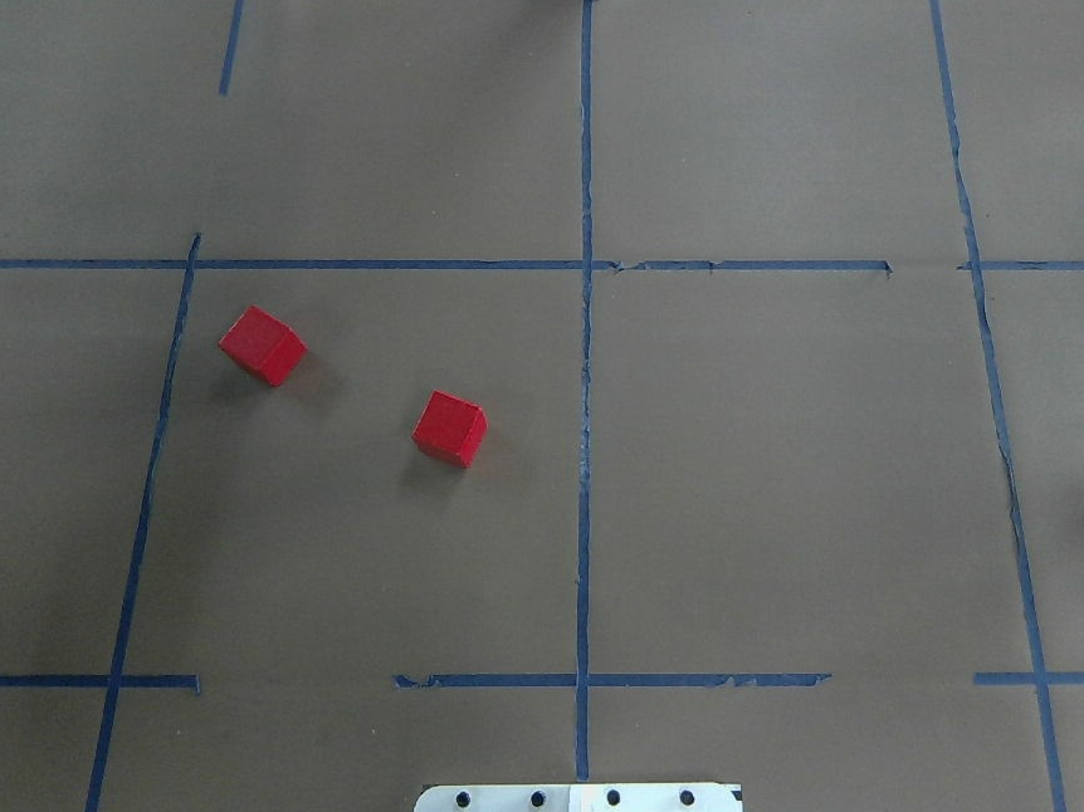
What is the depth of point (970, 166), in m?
0.942
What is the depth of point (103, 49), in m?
0.988
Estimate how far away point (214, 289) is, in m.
0.886
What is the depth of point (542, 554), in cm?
79.3
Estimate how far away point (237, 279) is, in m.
0.889
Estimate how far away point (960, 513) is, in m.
0.813
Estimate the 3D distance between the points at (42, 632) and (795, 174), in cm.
83.7
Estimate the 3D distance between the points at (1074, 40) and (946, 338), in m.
0.415
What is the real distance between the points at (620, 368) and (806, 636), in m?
0.298
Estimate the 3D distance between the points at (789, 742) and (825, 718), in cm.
3.7
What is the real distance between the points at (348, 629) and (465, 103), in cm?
56.2
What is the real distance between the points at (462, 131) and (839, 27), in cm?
45.0
